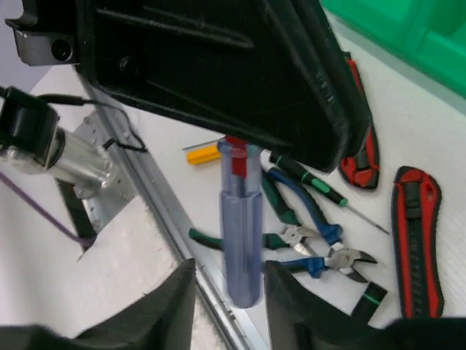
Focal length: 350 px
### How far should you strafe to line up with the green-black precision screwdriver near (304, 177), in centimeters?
right 8 centimeters

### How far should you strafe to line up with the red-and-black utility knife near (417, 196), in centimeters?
right 16 centimeters

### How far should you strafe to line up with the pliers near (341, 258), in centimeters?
right 10 centimeters

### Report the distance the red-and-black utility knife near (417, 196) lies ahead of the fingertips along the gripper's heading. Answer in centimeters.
13 centimeters

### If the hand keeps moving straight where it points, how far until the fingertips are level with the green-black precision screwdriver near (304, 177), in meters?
0.18 meters

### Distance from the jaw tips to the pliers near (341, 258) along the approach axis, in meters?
0.10 meters

